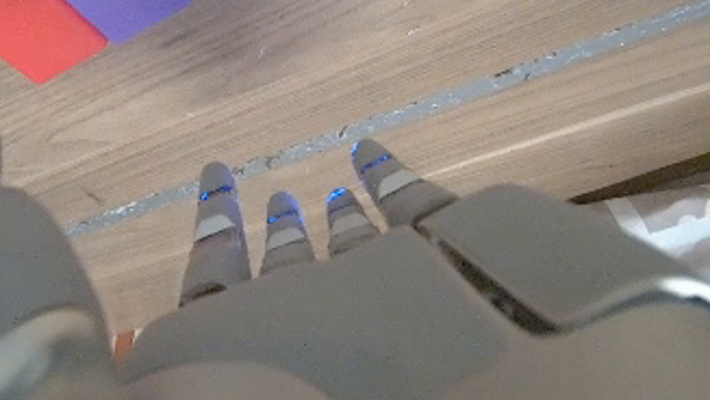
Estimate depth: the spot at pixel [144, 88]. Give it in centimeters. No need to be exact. The depth is 26 cm.
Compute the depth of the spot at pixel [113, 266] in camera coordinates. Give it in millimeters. Somewhere near 447 mm.
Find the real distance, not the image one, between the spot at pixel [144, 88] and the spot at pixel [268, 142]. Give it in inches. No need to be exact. Around 4 in.
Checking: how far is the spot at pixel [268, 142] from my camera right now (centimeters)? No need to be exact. The spot at pixel [268, 142] sits about 34 cm away.
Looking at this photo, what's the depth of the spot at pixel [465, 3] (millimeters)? Roughly 274 mm.
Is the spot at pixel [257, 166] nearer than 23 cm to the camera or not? nope
